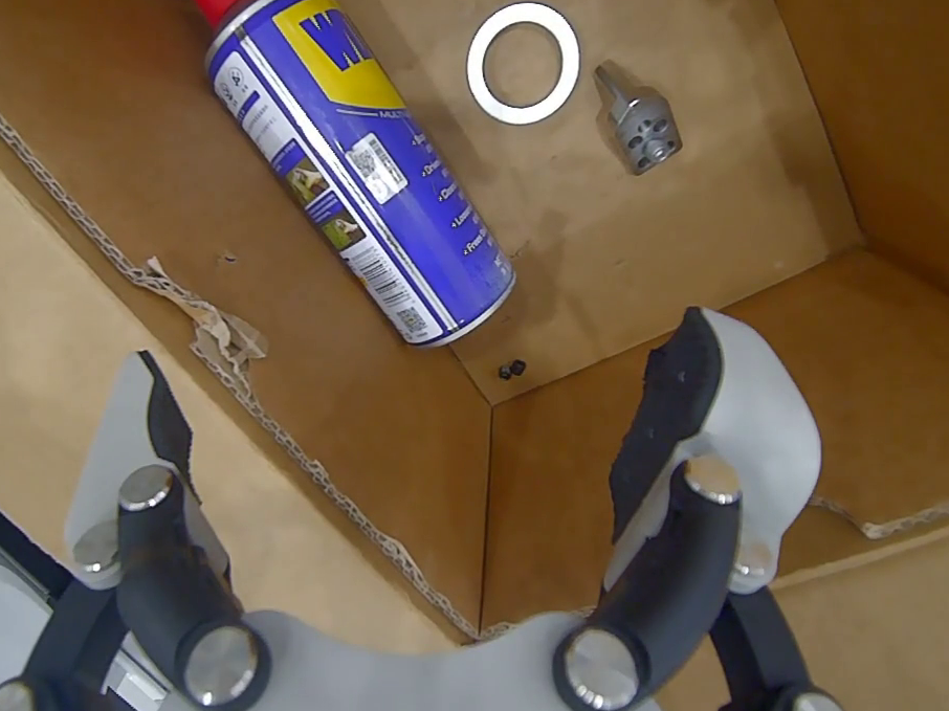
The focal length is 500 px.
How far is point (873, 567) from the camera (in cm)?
13.9
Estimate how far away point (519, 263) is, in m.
0.277
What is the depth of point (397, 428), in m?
0.224
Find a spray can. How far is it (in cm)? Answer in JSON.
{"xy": [293, 71], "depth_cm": 19.4}
